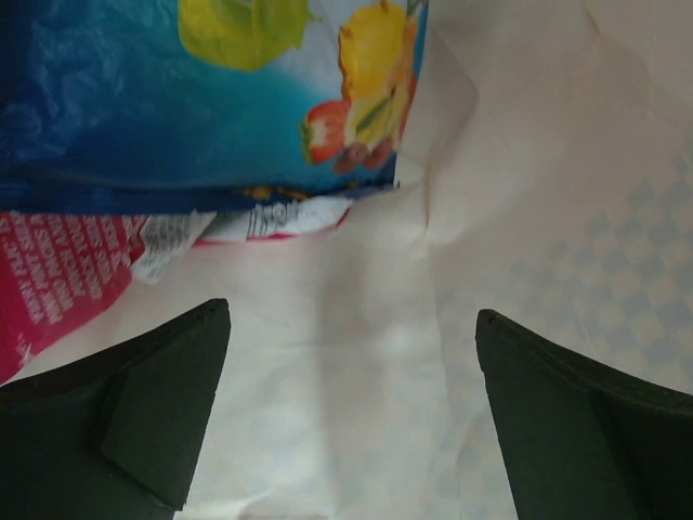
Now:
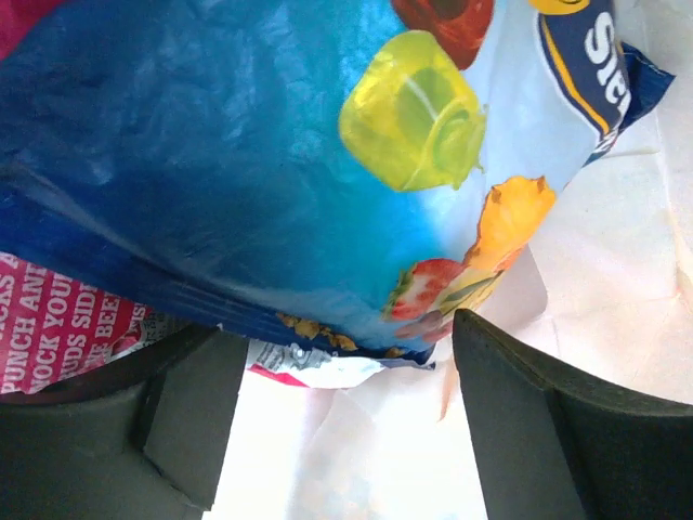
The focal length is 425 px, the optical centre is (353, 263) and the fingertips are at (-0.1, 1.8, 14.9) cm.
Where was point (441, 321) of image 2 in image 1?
[367, 148]
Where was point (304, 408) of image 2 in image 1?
[305, 255]
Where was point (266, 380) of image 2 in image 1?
[265, 240]
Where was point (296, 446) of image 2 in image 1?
[307, 287]
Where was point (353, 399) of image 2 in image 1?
[345, 236]
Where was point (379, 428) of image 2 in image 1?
[377, 251]
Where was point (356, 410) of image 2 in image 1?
[351, 244]
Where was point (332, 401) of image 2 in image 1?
[328, 243]
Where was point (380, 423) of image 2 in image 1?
[376, 249]
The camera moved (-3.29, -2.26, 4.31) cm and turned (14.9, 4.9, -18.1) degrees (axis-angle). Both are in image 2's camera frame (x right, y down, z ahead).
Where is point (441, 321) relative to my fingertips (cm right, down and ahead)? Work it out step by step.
Same point in image 1: (367, 148)
Lens distortion: small
Corrected for the turn = (367, 148) rotated by (-14.9, -4.9, 18.1) degrees = (348, 264)
Disparity in x = 348 - 441 = -93 px
Pixels from centre = 348 - 353 = -5 px
Depth = (focal length · move right - pixels from centre · move ahead) / disparity = (425 · (-3.29) - (-5) · 4.31) / (-93) = (-1398.25 - (-21.55)) / (-93) = -1376.7 / (-93) = 14.8 cm
Right of the camera = (x - centre x) · depth / focal length = (441 - 353) · 14.8 / 425 = 3.1 cm
Down from the camera = (y - centre y) · depth / focal length = (321 - 263) · 14.8 / 425 = 2.0 cm
Offset = (right, down, depth) - fingertips = (3.1, 2.0, 14.8) - (-0.1, 1.8, 14.9) = (3.2, 0.2, -0.1) cm
Between the fingers? maybe
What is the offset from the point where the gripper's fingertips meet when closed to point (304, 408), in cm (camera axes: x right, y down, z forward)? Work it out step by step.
Same point in image 1: (305, 255)
Lens distortion: small
Corrected for the turn = (305, 255) rotated by (-14.9, -4.9, 18.1) degrees = (254, 345)
Disparity in y = 345 - 408 = -63 px
Pixels from centre = 345 - 263 = 82 px
Depth = (focal length · move down - pixels from centre · move ahead) / disparity = (425 · (-2.26) - 82 · 4.31) / (-63) = (-960.5 - 353.42) / (-63) = -1313.92 / (-63) = 20.9 cm
Right of the camera = (x - centre x) · depth / focal length = (304 - 353) · 20.9 / 425 = -2.4 cm
Down from the camera = (y - centre y) · depth / focal length = (408 - 263) · 20.9 / 425 = 7.1 cm
Offset = (right, down, depth) - fingertips = (-2.4, 7.1, 20.9) - (-0.1, 1.8, 14.9) = (-2.3, 5.3, 6.0) cm
Between the fingers? no
